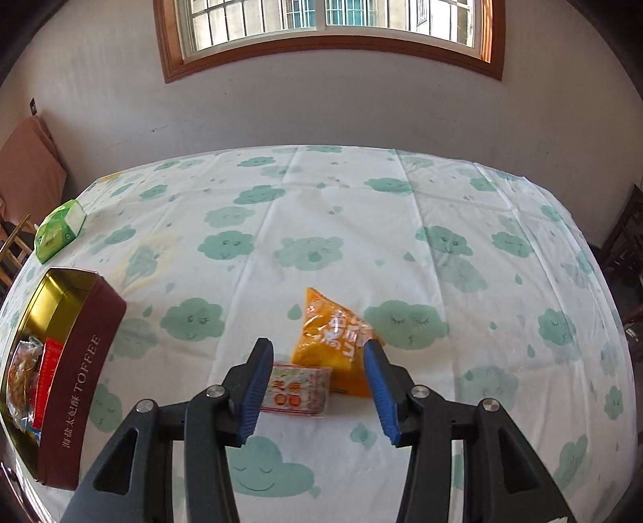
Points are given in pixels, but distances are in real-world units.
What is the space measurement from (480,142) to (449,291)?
1.088 m

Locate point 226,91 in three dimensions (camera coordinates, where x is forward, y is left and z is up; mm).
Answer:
(834, 411, 848)

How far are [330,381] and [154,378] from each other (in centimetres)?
14.6

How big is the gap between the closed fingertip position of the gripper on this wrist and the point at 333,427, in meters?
0.063

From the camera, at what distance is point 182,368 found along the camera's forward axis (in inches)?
6.62

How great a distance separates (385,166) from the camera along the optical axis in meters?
0.356

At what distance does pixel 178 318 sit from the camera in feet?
0.649

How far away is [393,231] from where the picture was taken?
25.4 centimetres

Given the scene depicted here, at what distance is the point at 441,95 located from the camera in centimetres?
72.1

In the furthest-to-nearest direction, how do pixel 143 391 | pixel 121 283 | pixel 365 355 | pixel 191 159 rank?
pixel 191 159
pixel 121 283
pixel 143 391
pixel 365 355

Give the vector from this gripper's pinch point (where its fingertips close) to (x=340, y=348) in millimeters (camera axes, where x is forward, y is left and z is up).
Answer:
(17, -13, -6)

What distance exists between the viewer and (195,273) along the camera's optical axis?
0.756 feet

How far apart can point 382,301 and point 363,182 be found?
0.195 m

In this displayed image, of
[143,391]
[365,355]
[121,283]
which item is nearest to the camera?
[365,355]

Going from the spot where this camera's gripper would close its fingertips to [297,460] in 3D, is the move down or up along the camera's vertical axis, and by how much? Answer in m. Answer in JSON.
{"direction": "down", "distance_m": 0.080}

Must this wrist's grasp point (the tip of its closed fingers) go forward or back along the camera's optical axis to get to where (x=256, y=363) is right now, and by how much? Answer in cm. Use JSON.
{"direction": "back", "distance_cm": 3.4}

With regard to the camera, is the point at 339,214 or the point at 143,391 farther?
the point at 339,214

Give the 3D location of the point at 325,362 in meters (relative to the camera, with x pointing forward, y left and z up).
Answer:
(0.150, -0.005, -0.053)

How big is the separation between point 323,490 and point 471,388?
5.03 inches

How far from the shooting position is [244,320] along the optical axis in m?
0.195

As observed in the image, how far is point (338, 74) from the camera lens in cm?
74.4

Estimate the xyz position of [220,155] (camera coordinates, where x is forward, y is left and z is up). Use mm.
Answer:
(432, 197, 250)

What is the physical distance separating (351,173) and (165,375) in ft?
1.123

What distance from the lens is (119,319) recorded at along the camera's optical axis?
0.634ft

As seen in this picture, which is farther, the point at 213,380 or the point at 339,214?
the point at 339,214

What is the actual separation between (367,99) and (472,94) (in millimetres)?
473

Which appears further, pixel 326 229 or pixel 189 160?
pixel 189 160
